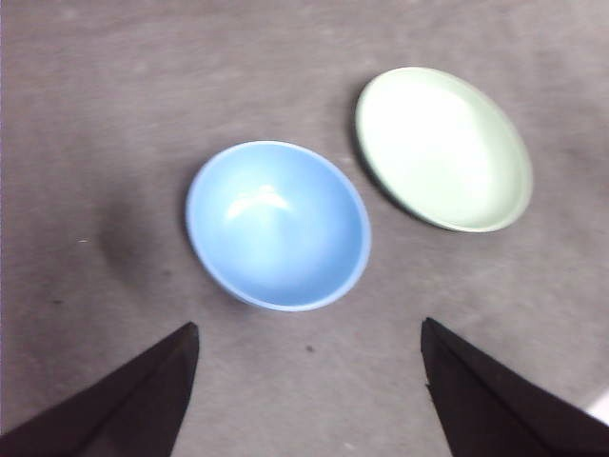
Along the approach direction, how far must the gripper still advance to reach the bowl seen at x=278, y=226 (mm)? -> 243
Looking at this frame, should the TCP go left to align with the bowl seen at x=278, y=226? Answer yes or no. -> Yes.
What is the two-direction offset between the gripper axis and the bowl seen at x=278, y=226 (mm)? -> 30 left, 56 down
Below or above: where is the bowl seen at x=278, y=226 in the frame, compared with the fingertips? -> Above.
